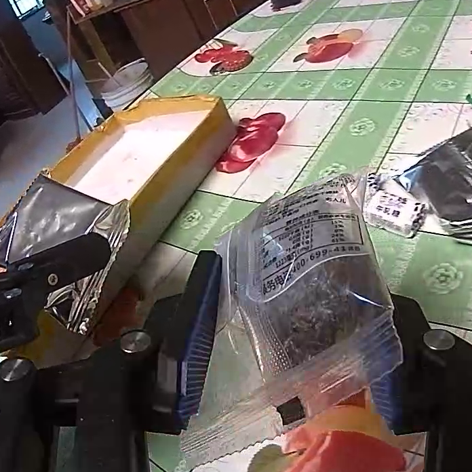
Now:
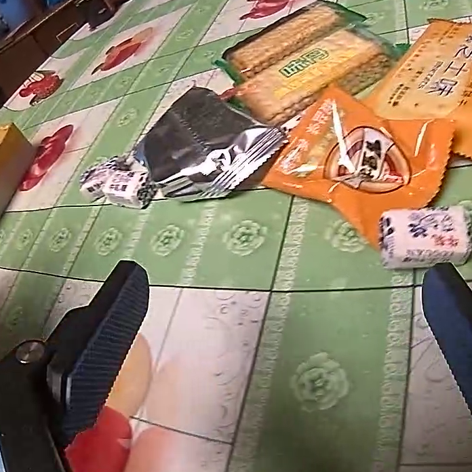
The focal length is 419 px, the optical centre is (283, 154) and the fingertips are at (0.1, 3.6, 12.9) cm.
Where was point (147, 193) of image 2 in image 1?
[417, 224]
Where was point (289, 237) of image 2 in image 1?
out of view
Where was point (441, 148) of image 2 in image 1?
out of view
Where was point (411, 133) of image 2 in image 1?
out of view
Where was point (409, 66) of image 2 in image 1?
out of view
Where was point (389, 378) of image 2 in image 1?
out of view
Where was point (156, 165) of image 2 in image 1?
[443, 202]
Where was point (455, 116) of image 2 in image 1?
out of view
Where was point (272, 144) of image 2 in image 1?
out of view
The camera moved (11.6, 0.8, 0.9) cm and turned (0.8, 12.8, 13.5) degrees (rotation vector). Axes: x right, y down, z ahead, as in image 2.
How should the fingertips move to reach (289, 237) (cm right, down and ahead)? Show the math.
Match in image 1: out of view, so can't triangulate
Depth ~ 18.9 cm
Right of the camera = (x - centre x) * depth / focal length = (289 - 283) * 18.9 / 419 = 0.3 cm
Down from the camera = (y - centre y) * depth / focal length = (237 - 154) * 18.9 / 419 = 3.7 cm
Offset = (right, down, depth) - fingertips = (0.3, 3.7, 18.9) - (0.1, 3.6, 12.9) = (0.2, 0.1, 6.0) cm
Would the fingertips close on that exact spot? no
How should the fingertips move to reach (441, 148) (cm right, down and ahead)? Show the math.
Match in image 1: out of view, so can't triangulate
Depth ~ 17.0 cm
Right of the camera ~ 6.7 cm
Down from the camera ~ -0.2 cm
Offset = (right, down, depth) - fingertips = (6.7, -0.2, 17.0) - (0.1, 3.6, 12.9) = (6.6, -3.8, 4.1) cm
Would the fingertips close on that exact spot? no
